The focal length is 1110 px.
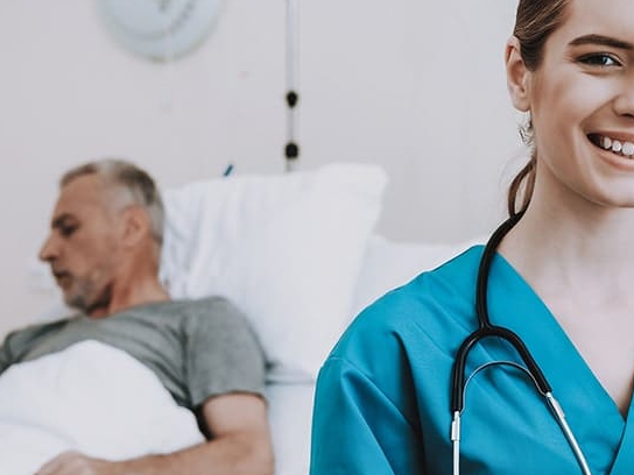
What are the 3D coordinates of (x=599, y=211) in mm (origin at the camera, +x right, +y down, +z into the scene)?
(224, -21, 884)

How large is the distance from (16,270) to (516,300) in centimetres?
220

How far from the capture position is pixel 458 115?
200 cm

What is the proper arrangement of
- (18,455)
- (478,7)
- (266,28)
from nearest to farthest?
1. (18,455)
2. (478,7)
3. (266,28)

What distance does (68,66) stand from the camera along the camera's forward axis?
108 inches

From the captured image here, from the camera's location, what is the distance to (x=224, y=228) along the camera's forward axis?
6.83 feet

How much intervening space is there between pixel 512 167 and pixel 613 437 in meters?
1.05

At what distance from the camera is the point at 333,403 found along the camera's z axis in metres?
0.86

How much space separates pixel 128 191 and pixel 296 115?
40 centimetres

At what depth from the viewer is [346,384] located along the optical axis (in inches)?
33.6

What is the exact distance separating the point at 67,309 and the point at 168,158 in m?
0.51

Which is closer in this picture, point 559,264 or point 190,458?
point 559,264

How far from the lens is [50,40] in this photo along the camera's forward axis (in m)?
2.77

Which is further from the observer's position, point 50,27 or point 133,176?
point 50,27

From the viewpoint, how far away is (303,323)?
188 centimetres

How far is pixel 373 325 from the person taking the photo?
88cm

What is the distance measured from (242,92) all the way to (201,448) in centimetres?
96

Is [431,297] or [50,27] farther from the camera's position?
[50,27]

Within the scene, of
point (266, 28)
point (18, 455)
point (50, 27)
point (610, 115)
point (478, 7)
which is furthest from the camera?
point (50, 27)

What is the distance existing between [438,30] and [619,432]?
128cm

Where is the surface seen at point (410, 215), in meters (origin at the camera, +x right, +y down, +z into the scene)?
(0.18, -0.04, 2.11)

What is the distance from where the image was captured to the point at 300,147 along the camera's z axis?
2276 mm

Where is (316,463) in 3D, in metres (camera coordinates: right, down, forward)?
(0.00, 0.18, 0.87)
